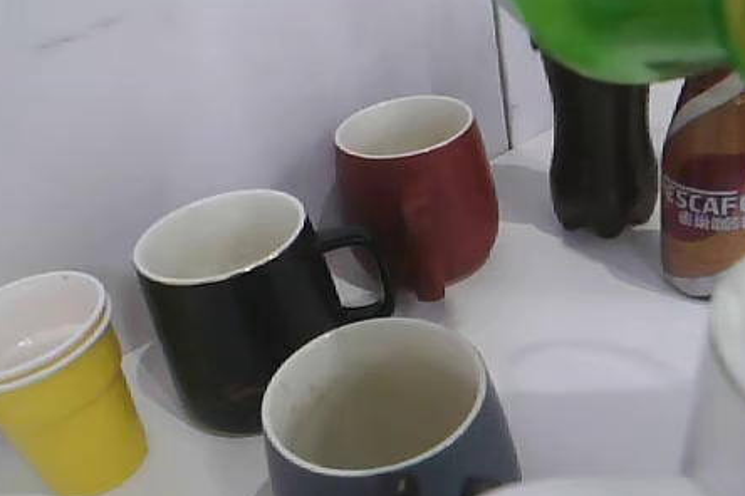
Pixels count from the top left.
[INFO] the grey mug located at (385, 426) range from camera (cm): 32.4
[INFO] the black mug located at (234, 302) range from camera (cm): 36.1
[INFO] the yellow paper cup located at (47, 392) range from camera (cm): 33.8
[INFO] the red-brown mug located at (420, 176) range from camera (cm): 43.1
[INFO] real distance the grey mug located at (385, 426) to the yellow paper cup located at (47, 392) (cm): 13.9
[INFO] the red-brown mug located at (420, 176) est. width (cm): 9.1
